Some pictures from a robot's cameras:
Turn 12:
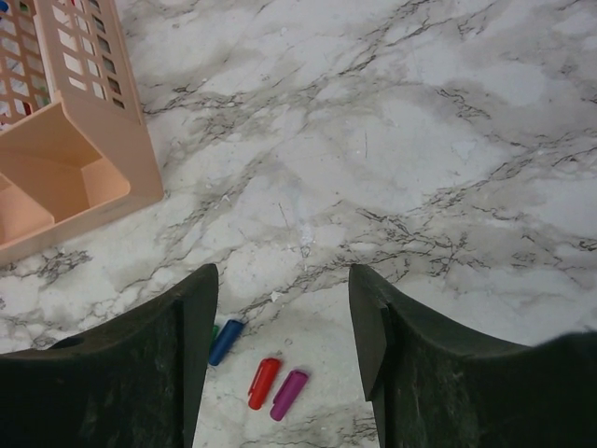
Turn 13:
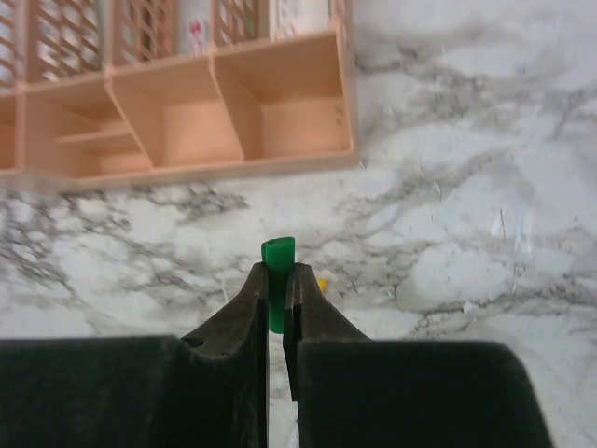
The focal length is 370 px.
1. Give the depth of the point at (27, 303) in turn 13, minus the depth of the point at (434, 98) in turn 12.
10.8 cm
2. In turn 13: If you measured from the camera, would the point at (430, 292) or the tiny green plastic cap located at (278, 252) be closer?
the tiny green plastic cap located at (278, 252)
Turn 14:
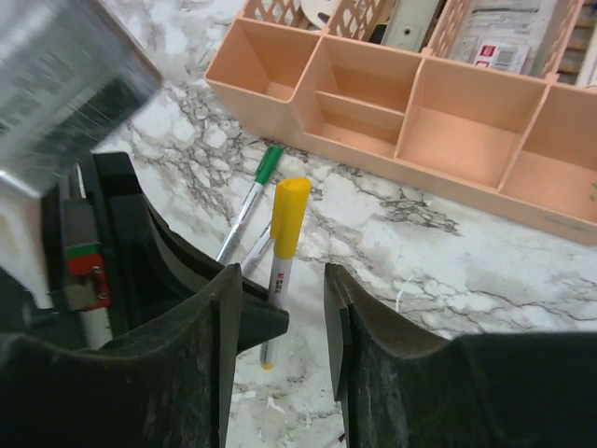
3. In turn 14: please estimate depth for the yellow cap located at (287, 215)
around 16.0 cm
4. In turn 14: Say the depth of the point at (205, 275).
around 16.8 cm
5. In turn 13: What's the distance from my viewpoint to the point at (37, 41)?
around 28.7 cm
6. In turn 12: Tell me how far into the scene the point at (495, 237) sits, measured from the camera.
around 24.8 cm
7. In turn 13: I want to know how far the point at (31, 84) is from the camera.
around 27.9 cm
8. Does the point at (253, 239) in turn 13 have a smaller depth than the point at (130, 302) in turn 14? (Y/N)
N
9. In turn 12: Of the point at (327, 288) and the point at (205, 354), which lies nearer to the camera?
the point at (205, 354)
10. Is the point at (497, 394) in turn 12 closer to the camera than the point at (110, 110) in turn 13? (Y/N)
Y
